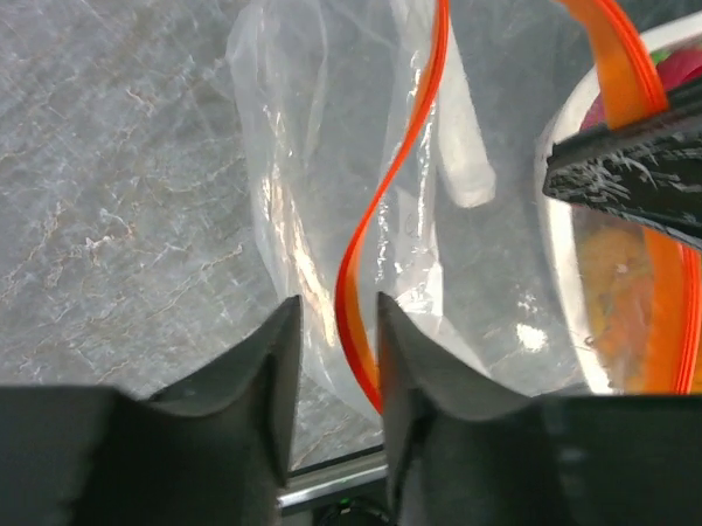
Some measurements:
Question: If the hand keeps moving straight where it points, how far until the fingertips are level with the zip-top bag at [313, 140]?
(A) 181 mm (B) 262 mm (C) 379 mm
Answer: (A)

Question: Tell me whether the zip-top bag at [313, 140] is left or right of the end effector.
(A) left (B) right
Answer: (A)

